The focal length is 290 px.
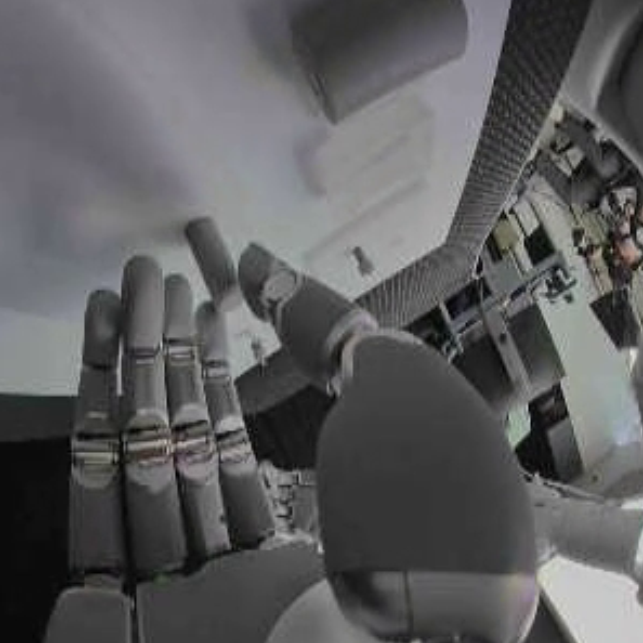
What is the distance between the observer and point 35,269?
0.095 meters

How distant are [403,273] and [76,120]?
1.268ft

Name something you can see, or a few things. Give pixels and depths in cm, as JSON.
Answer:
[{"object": "board", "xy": [55, 139], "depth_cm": 6.7}]

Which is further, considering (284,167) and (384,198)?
(384,198)

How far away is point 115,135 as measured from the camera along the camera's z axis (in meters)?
0.083

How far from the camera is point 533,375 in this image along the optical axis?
114.0cm

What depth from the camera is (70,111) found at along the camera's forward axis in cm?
6.5

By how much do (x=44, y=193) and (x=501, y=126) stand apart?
1.007 ft

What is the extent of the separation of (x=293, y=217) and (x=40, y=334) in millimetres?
176

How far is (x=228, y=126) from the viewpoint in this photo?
11.4cm

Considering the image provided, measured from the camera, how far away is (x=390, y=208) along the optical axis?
0.232 meters

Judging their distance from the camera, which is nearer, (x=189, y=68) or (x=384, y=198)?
(x=189, y=68)

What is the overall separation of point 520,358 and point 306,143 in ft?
4.458

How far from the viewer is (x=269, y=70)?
10.3cm

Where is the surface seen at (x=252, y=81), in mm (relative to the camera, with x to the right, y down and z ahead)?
(-25, -79, 103)

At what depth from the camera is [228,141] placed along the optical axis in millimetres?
119

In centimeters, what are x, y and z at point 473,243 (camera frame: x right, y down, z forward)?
(25.0, -10.8, 44.7)

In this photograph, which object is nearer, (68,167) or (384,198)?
(68,167)
